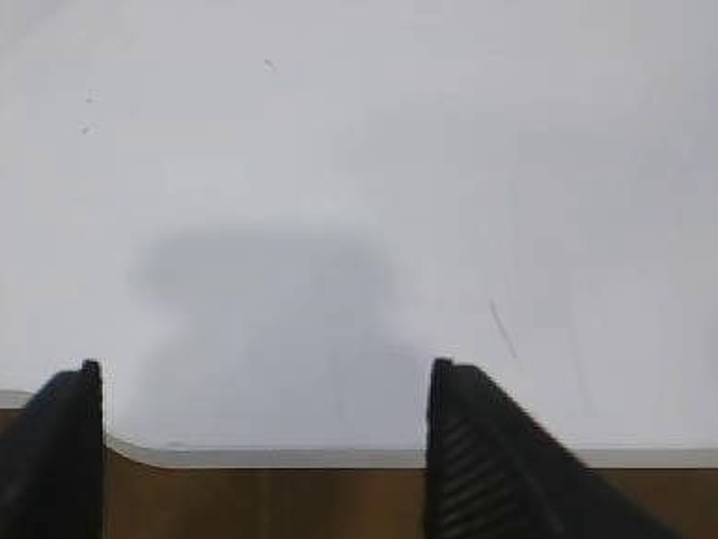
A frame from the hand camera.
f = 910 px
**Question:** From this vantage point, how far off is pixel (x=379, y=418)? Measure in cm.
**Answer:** 34.4 centimeters

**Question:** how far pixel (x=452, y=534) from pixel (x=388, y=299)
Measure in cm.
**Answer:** 26.1 centimeters

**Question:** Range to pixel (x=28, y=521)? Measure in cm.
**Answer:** 8.5 centimeters

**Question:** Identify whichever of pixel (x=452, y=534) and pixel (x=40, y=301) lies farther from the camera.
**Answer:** pixel (x=40, y=301)

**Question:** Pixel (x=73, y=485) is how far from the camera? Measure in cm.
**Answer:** 10.1 centimeters

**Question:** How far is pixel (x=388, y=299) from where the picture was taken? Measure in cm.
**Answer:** 37.1 centimeters

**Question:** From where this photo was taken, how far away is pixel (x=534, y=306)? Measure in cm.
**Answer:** 37.3 centimeters

